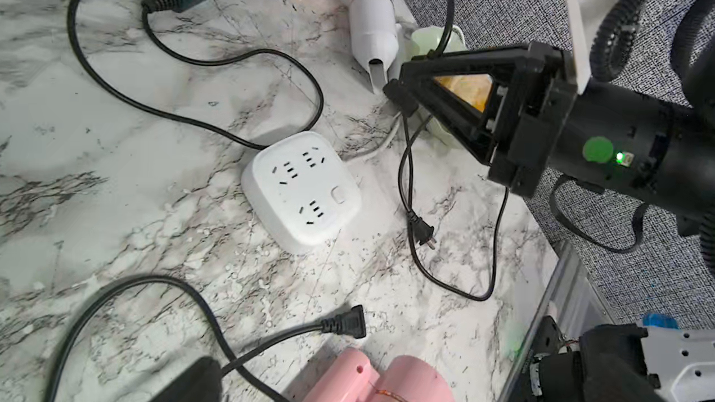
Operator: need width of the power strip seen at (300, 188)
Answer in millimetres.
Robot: 98 millimetres.
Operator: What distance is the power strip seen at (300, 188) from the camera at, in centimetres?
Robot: 34.7 centimetres.
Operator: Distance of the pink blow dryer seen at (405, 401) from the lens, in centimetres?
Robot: 29.5 centimetres.
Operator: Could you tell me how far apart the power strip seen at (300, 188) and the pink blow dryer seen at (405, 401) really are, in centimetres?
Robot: 18.7 centimetres.
